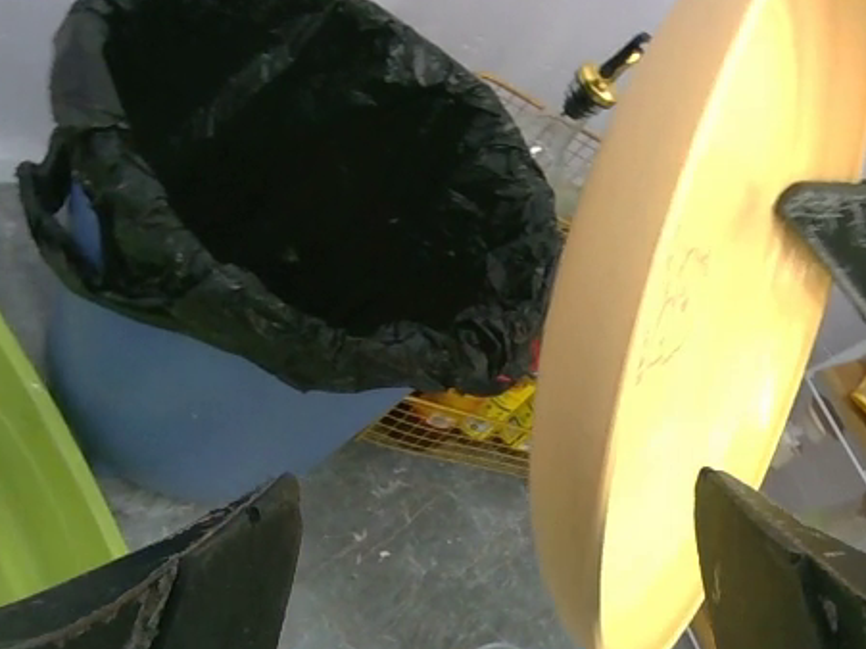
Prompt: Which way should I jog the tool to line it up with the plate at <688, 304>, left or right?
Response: right

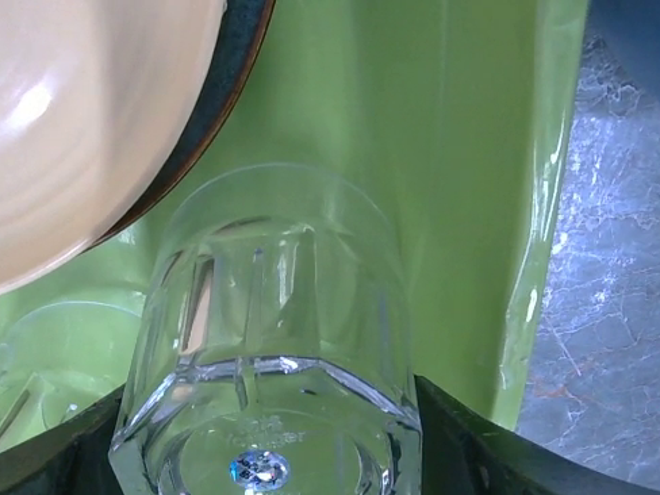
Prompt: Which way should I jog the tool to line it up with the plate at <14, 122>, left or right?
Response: left

